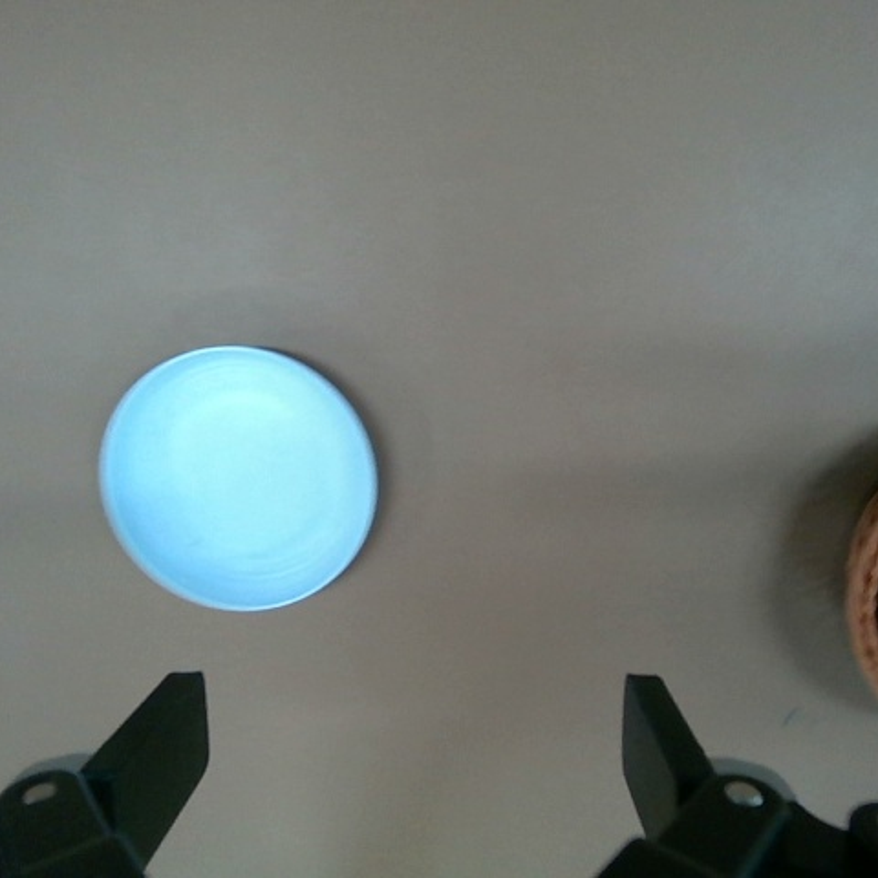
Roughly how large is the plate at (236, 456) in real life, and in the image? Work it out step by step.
Physical span ≈ 20.3 cm
Edges: (99, 478), (375, 478)
Apparent span = 375 − 99 = 276 px
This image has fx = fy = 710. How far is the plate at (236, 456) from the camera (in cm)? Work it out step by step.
Distance = focal length × physical span ÷ apparent span = 710 × 20.3 ÷ 276 = 52.2 cm
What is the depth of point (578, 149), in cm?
49.1
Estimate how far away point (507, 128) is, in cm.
48.9
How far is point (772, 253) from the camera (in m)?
0.503
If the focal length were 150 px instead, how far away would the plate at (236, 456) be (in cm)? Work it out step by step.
Distance = focal length × physical span ÷ apparent span = 150 × 20.3 ÷ 276 = 11.0 cm
